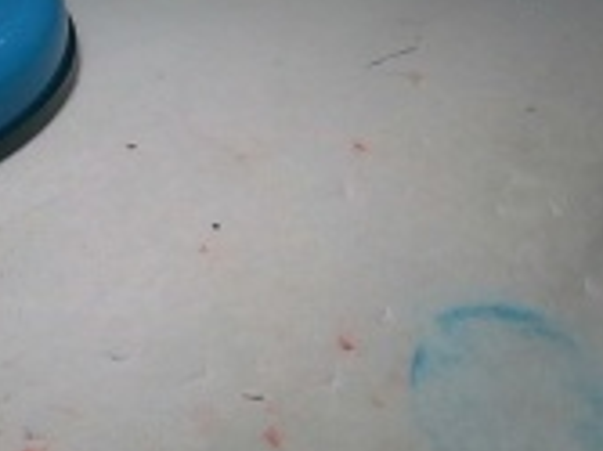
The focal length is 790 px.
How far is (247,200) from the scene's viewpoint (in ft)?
0.669

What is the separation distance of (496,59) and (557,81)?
2.1 cm

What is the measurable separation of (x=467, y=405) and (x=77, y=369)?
3.19 inches

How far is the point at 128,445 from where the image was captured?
14.7 centimetres

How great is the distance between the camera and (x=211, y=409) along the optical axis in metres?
0.156

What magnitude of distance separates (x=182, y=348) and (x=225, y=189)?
53 mm

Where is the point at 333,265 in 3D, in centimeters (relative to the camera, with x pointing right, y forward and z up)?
(0.7, 19.0, -1.0)

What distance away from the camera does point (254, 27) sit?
27.0cm

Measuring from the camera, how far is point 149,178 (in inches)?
8.06

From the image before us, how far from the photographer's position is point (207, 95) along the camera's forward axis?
0.237m

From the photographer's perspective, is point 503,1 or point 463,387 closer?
point 463,387

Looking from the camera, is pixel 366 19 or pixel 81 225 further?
pixel 366 19

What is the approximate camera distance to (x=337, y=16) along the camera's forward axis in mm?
282

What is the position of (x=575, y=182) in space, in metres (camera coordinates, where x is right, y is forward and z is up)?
(0.075, 0.226, 0.012)

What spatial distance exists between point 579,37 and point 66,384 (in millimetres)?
220

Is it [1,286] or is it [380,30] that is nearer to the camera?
[1,286]

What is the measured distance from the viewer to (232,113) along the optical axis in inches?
9.09

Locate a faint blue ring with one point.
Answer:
(528,398)
